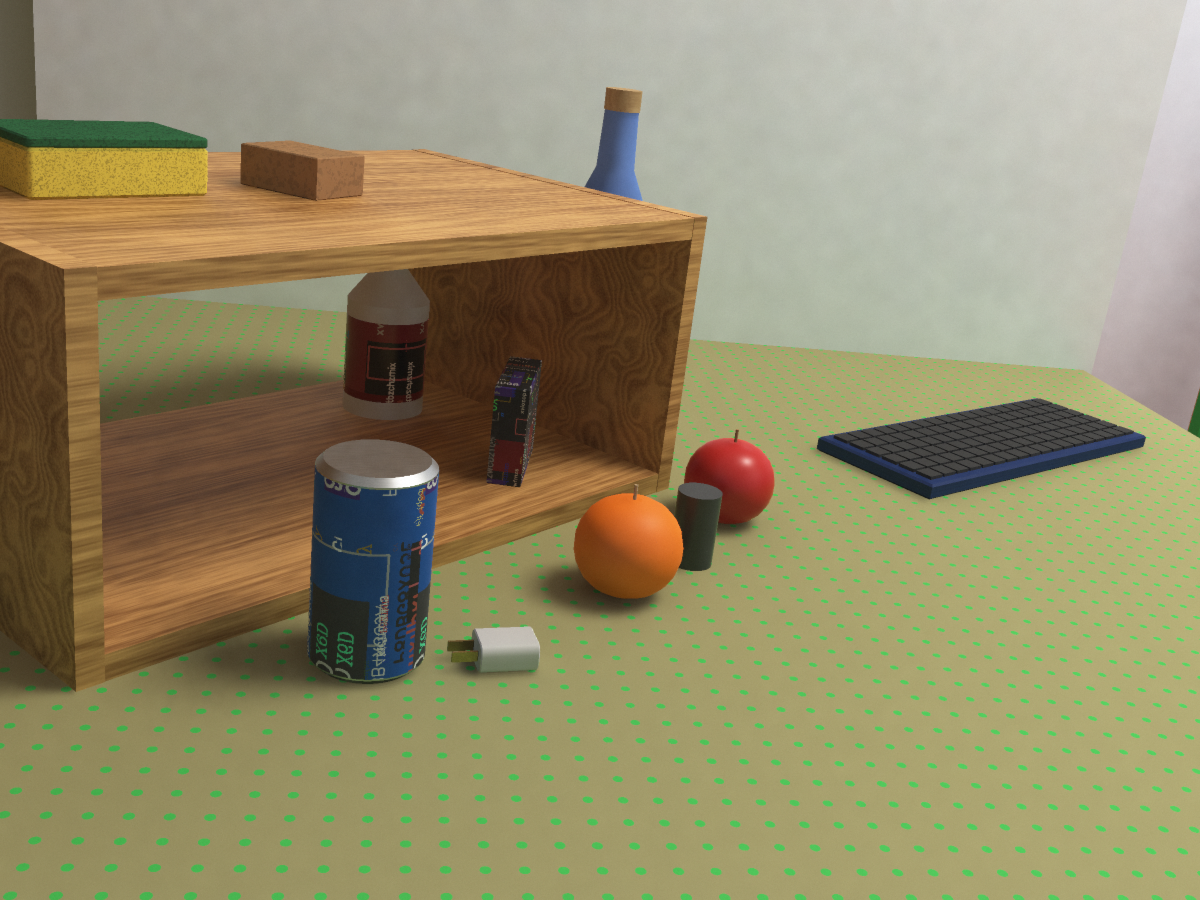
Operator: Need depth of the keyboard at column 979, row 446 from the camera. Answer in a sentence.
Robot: It's 1173 mm away.
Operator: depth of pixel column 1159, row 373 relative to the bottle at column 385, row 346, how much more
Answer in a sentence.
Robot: Pixel column 1159, row 373 is 2549 mm farther back.
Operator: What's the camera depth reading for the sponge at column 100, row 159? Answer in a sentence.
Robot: It's about 736 mm away.
